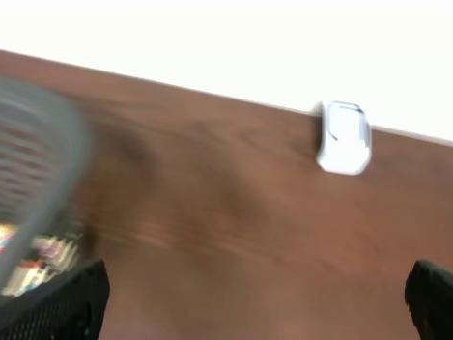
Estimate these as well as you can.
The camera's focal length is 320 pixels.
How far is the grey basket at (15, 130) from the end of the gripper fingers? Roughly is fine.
278 mm
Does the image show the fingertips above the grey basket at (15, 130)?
no
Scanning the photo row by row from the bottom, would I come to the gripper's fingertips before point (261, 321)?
no
